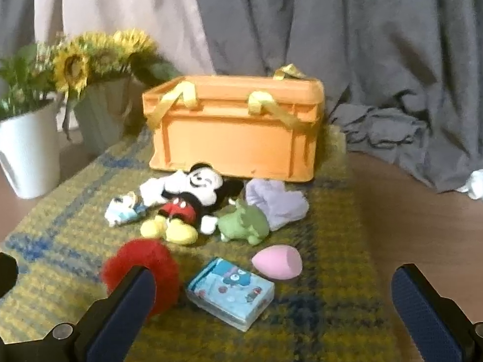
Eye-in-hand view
Suppose a robot labels objects in order along a horizontal pass, and the mouse plush gets a later label than the pink sponge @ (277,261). Did it start at the left or right?
(A) left
(B) right
Answer: (B)
An arm moving in from the image's left side grabs the first object it reaches horizontally. Which is it, the pink sponge or the mouse plush?
(A) the pink sponge
(B) the mouse plush
Answer: (B)
